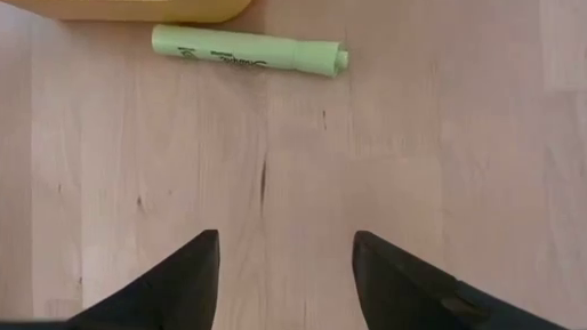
Operator: If you read the photo like a line of Hebrew text, does the yellow bin at (203, 5) come before or after the middle?
Options: before | after
Robot: after
Operator: Would the part of the yellow bin at (203, 5) be in the half of this photo touching the neighbouring image if the neighbour went on the right?
Options: no | yes
Robot: no
